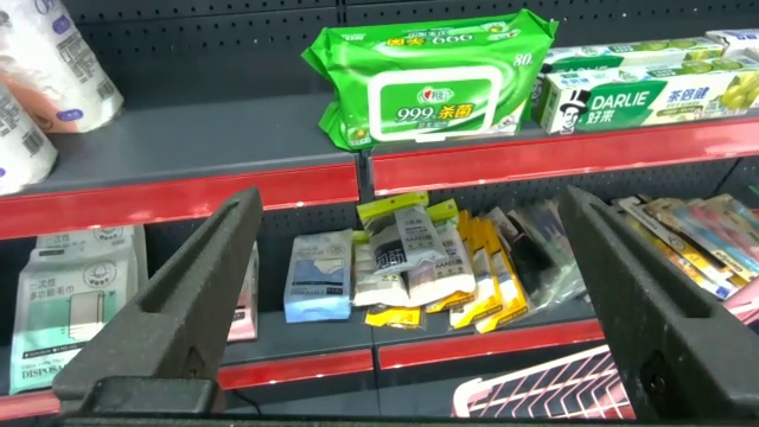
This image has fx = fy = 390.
Prompt: Wedging a spacer between the green wipes pack at (433, 78) and the bagged tissue roll pack at (317, 286), should it be placed just left or right of the green wipes pack at (433, 78) in the image?
1: left
2: right
Response: 1

Prompt: If the items were listed from top to bottom as they appear in the image, would the bagged tissue roll pack at (317, 286) come before the white pack at (27, 150)?
1: yes
2: no
Response: 2

Prompt: With two side-by-side cameras at this spot, which would have the bigger pixel offset between views: the green wipes pack at (433, 78) or the bagged tissue roll pack at (317, 286)?
1: the bagged tissue roll pack
2: the green wipes pack
Response: 2

Prompt: If someone looked at this image through the back of the sheet, on which side of the bagged tissue roll pack at (317, 286) would they see the white pack at (27, 150), right or left?
1: left
2: right
Response: 2

Prompt: Keeping the white pack at (27, 150) visible while masking the green wipes pack at (433, 78), from which side of the image should a card slide in: left or right?
1: left
2: right
Response: 2

Prompt: To focus on the bagged tissue roll pack at (317, 286) instead of the white pack at (27, 150), should a photographer set the lens nearer or farther?
1: nearer
2: farther
Response: 2

